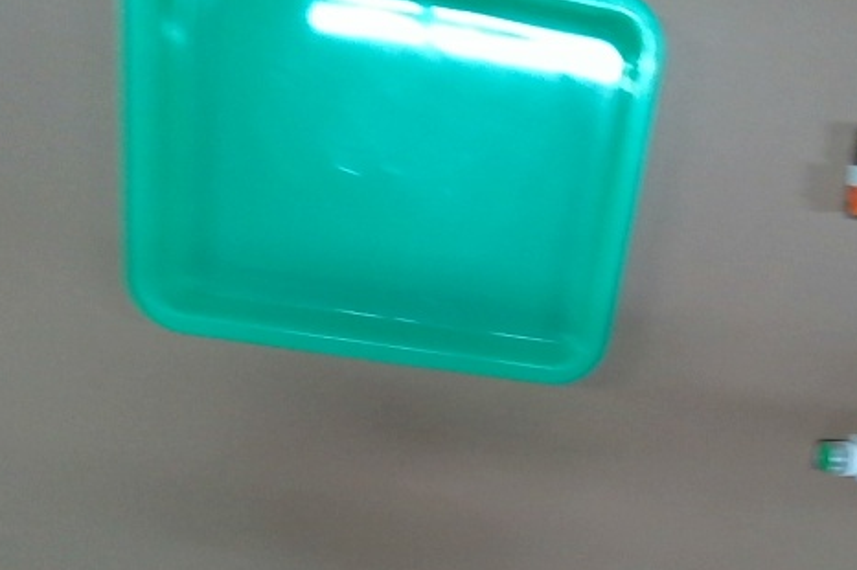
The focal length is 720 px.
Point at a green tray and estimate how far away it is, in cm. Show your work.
Position in the image: (383, 162)
Opposite edges: (120, 114), (639, 186)
Span in pixels = √((639 − 120)² + (186 − 114)²) = 524 px
Real span ≈ 33.6 cm
Distance from the camera = focal length × real span ÷ span in pixels = 720 × 33.6 ÷ 524 = 46.2 cm
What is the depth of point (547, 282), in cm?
52.8
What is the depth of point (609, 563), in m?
0.61
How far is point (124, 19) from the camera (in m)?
0.43
